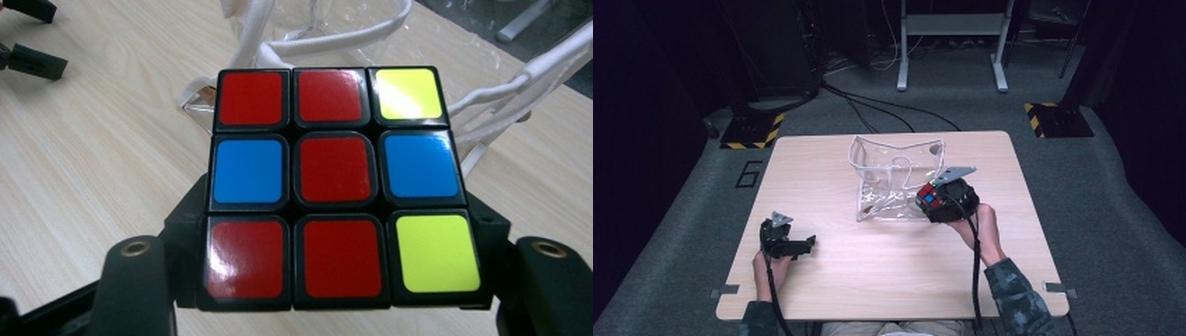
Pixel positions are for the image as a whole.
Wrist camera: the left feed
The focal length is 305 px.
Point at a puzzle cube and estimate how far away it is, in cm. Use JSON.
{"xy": [339, 185], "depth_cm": 6.0}
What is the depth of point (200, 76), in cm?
32.4
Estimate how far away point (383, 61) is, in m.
0.360
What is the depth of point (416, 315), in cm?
22.5
